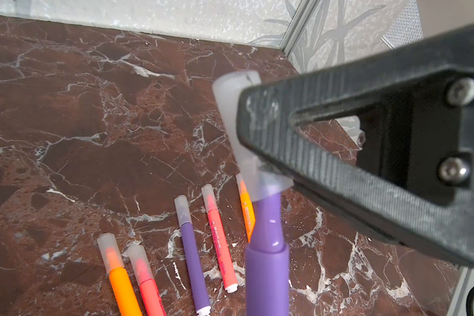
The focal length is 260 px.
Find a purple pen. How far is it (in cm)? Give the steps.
Location: (200, 298)
Endpoints: (179, 196), (204, 315)
Size in pixels = √((204 - 179)² + (315 - 196)²) = 122 px
True size ≈ 13.6 cm
Distance from the camera = focal length × true size / size in pixels = 260 × 13.6 / 122 = 29.0 cm
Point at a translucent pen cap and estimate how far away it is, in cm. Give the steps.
Location: (107, 241)
Endpoints: (104, 234), (115, 268)
Size in pixels = √((115 - 104)² + (268 - 234)²) = 36 px
True size ≈ 3.5 cm
Distance from the camera = focal length × true size / size in pixels = 260 × 3.5 / 36 = 25.3 cm
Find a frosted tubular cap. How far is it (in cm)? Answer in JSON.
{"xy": [264, 183], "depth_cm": 7.7}
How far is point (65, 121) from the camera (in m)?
0.314
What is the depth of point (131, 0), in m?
0.464
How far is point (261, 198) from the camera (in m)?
0.078
